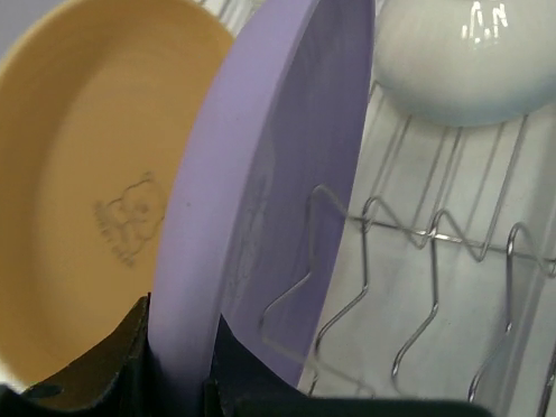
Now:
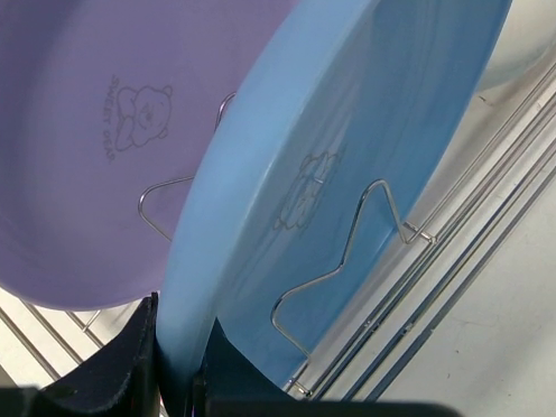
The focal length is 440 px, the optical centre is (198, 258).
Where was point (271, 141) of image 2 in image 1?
moved
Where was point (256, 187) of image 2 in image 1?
moved
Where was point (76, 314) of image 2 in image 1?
out of view
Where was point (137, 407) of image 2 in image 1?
on the gripper
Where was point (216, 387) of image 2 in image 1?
on the gripper
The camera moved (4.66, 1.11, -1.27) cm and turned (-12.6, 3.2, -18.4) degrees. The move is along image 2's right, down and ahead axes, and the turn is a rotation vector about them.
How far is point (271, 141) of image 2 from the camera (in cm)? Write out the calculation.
Same point in image 1: it moved, so can't triangulate
Estimated depth ≈ 7.7 cm
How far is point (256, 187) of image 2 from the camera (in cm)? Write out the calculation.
Same point in image 1: it moved, so can't triangulate
Estimated depth ≈ 7.8 cm
